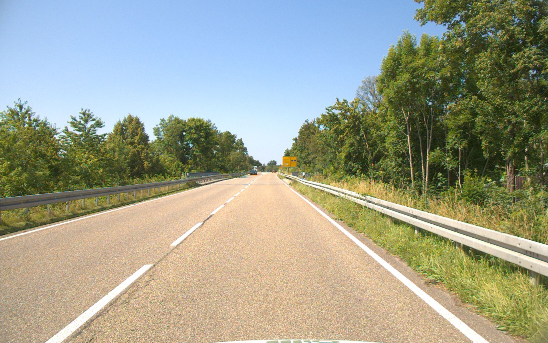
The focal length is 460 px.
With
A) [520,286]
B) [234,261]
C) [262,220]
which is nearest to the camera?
[520,286]

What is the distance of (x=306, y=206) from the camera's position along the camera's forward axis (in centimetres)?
1879

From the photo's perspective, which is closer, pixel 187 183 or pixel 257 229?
pixel 257 229

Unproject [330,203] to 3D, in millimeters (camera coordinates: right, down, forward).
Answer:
(1908, 1193, 16789)

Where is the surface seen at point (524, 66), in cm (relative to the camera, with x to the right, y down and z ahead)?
(638, -253, 1198)

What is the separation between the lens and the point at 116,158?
32965 mm

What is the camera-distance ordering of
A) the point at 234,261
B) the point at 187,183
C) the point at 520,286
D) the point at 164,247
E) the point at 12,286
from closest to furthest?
1. the point at 520,286
2. the point at 12,286
3. the point at 234,261
4. the point at 164,247
5. the point at 187,183

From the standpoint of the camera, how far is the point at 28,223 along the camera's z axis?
39.7ft

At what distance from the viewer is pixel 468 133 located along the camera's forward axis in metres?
20.5

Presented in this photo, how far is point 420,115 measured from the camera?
1061 inches

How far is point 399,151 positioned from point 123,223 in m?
19.6

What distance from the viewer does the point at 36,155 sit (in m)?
26.8

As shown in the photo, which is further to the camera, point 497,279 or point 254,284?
point 254,284

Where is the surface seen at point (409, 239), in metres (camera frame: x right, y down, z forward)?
(2.27, 1.16, 8.02)

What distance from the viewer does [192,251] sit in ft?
28.0

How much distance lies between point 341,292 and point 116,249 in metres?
4.81

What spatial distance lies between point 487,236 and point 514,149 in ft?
30.3

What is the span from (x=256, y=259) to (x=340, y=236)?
10.9 ft

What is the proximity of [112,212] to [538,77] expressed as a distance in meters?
14.1

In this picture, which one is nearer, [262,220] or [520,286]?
[520,286]

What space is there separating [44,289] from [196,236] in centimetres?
465

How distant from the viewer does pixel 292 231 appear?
36.8ft

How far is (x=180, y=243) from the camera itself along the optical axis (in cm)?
947
